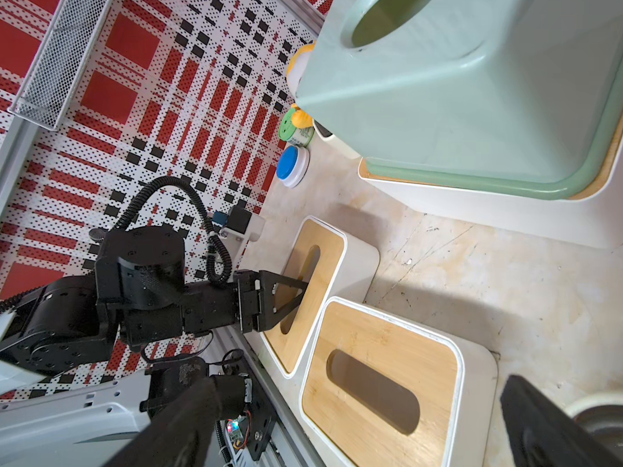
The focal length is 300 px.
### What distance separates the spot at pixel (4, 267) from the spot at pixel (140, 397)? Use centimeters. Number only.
39.8

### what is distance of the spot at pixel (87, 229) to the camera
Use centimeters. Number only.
65.7

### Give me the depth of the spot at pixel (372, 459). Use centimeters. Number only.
23.6

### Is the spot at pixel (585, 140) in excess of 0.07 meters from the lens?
yes

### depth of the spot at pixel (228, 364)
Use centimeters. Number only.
57.7

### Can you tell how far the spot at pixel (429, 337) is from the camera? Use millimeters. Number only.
224

